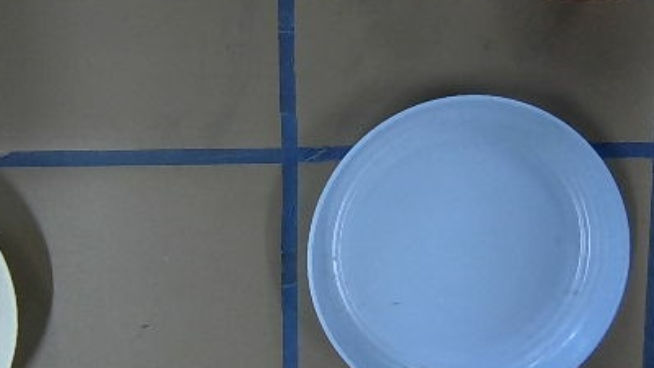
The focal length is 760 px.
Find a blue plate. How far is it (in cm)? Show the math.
Position in the image: (470, 252)
Edges: (308, 255), (630, 255)
Size in the image = 630 - 308 = 322 px
True size: about 20.3 cm
Depth = focal length * true size / size in the image = 760 * 20.3 / 322 = 47.9 cm
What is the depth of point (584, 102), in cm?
48.7
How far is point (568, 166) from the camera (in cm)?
47.9
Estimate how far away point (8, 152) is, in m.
0.476
